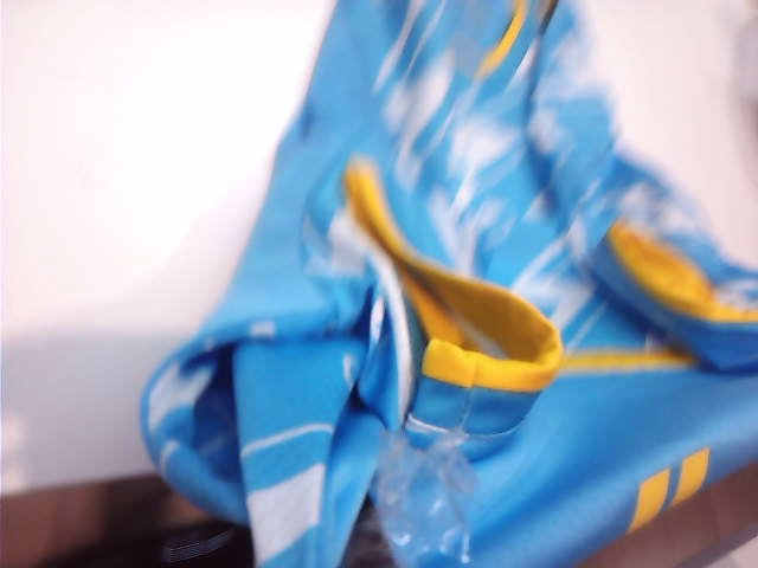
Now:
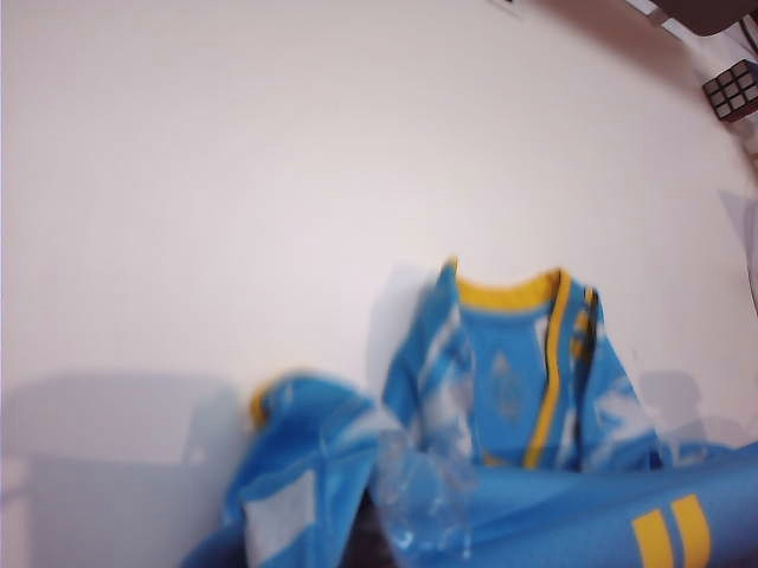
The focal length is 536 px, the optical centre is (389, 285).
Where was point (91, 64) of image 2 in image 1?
out of view
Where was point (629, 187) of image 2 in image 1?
out of view
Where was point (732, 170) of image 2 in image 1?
out of view
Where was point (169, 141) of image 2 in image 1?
out of view
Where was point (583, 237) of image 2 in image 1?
out of view
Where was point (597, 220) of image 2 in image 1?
out of view
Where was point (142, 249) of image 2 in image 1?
out of view
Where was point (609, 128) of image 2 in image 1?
out of view
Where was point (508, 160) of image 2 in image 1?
out of view
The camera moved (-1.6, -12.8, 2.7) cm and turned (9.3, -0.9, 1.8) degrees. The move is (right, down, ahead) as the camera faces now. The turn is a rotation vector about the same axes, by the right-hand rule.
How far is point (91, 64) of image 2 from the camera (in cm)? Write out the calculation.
Same point in image 1: out of view, so can't triangulate
Depth ~ 25.8 cm
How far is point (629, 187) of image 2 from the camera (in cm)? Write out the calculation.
Same point in image 1: out of view, so can't triangulate
Depth ~ 53.3 cm
